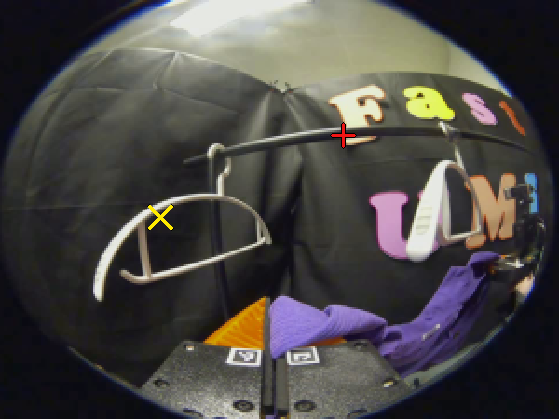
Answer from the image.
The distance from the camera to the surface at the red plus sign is 8.4in.
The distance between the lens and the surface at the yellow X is 14.0in.
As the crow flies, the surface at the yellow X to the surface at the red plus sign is 15.7in.
